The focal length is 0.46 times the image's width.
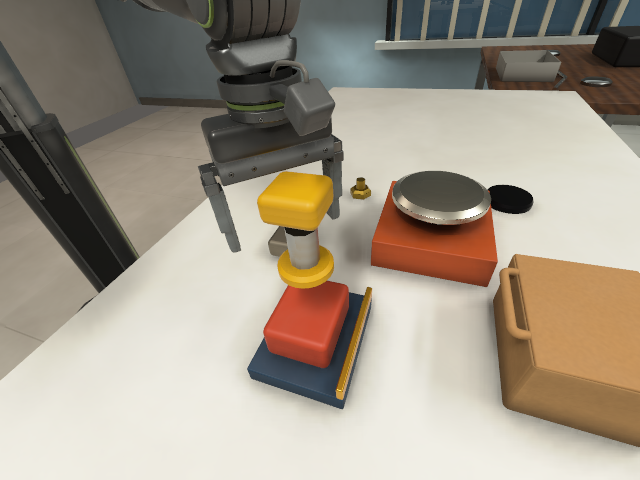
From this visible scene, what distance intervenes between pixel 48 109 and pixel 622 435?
4.891m

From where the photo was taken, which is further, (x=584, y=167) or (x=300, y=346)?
(x=584, y=167)

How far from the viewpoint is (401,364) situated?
384 millimetres

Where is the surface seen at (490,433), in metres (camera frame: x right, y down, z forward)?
(0.178, 0.202, 0.320)

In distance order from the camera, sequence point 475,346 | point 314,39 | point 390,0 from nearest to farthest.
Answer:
point 475,346
point 390,0
point 314,39

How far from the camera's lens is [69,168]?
821 millimetres

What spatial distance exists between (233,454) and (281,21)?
0.400 metres

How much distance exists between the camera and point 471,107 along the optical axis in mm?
1095

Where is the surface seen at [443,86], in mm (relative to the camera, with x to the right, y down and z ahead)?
(1234, -1533, 3067)

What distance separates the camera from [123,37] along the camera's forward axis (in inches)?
153.41

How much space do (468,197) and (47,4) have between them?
4.894 m

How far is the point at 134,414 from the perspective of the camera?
0.359 m

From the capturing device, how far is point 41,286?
166.4 cm

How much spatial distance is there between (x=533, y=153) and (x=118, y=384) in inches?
38.97

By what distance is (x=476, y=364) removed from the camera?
377 mm

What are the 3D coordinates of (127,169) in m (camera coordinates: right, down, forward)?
(-1.728, -0.633, 2.755)

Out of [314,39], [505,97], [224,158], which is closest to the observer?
[224,158]

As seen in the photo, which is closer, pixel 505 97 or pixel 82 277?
pixel 505 97

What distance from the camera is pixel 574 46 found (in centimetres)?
197.0

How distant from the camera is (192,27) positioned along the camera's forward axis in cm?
353.0

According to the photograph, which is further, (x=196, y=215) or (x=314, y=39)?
(x=314, y=39)

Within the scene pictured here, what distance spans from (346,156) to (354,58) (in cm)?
285.8

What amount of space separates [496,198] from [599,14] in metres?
3.000
